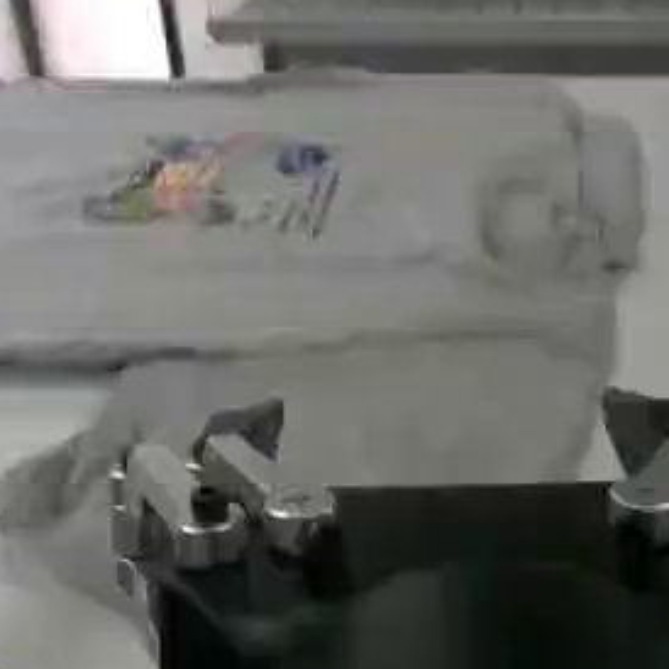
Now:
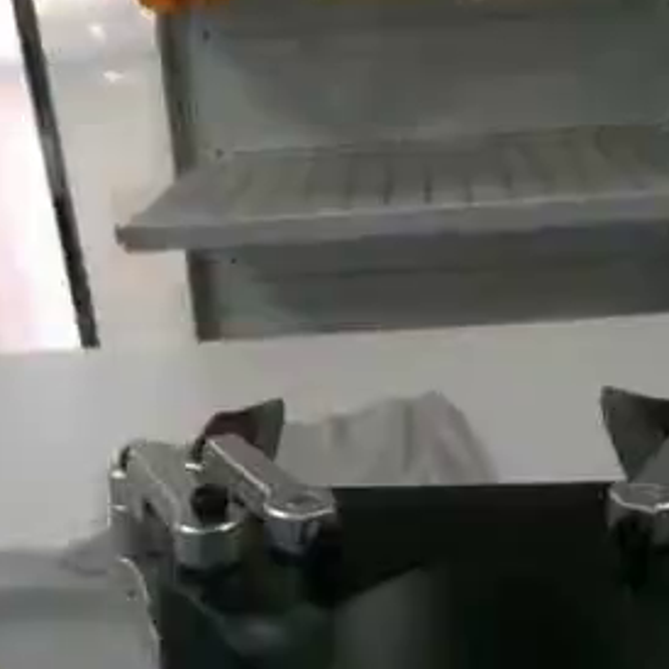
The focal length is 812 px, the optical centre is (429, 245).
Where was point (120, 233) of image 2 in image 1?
[210, 28]
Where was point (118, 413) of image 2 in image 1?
[234, 112]
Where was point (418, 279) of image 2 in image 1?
hidden
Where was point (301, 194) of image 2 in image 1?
[369, 2]
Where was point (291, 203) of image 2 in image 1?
[361, 9]
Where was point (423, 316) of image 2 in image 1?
hidden
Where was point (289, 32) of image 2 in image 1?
out of view
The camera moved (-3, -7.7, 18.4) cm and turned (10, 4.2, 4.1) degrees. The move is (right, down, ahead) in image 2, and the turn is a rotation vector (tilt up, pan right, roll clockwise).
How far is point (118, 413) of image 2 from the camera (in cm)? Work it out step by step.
In image 1: (234, 112)
Lens distortion: small
Without the rotation = (234, 112) rotated by (-10, -4.2, -4.1) degrees = (168, 270)
Disparity in y = 270 - 413 = -143 px
Pixels from centre = 270 - 245 = 25 px
Depth = (focal length * move down - pixels from centre * move ahead) / disparity = (812 * (-7.7) - 25 * 18.4) / (-143) = (-6252.4 - 460) / (-143) = -6712.4 / (-143) = 46.9 cm
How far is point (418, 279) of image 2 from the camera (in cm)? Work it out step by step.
In image 1: hidden, so can't triangulate
Depth by eye: about 146.6 cm
